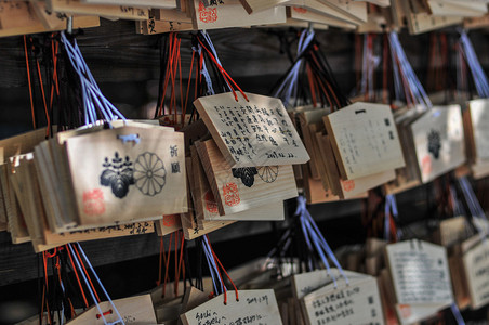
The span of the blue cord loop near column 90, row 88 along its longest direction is 5.0 inches.
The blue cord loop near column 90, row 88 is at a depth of 38.6 inches.
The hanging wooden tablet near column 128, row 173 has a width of 4.8 inches.
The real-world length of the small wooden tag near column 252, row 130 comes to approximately 6.0 inches.
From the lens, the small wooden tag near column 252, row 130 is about 39.3 inches away.
